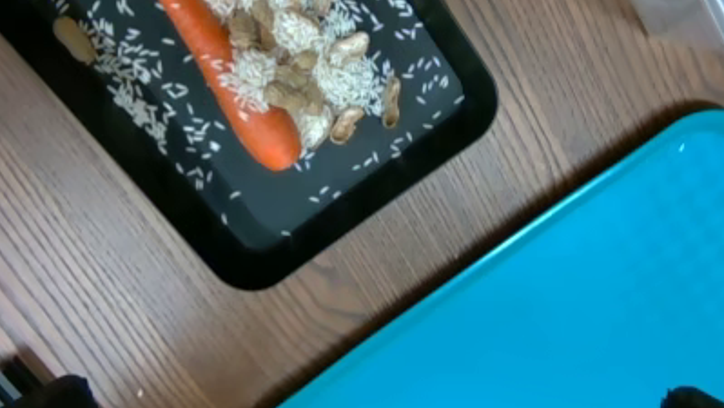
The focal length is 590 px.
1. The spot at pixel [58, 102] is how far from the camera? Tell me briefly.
The depth of the spot at pixel [58, 102] is 34.1 centimetres.
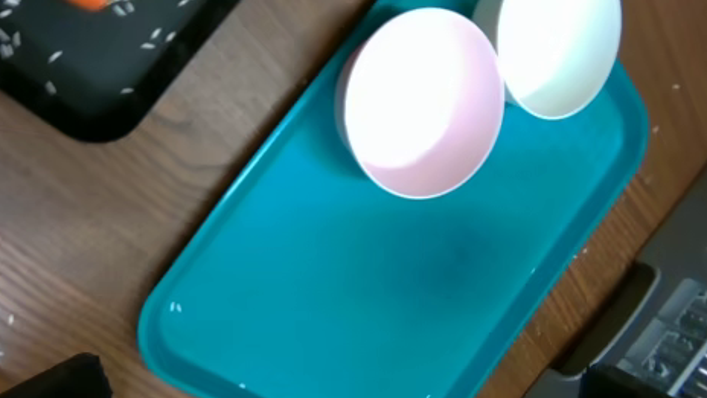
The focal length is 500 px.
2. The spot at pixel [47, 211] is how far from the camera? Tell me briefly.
The depth of the spot at pixel [47, 211] is 27.8 centimetres.
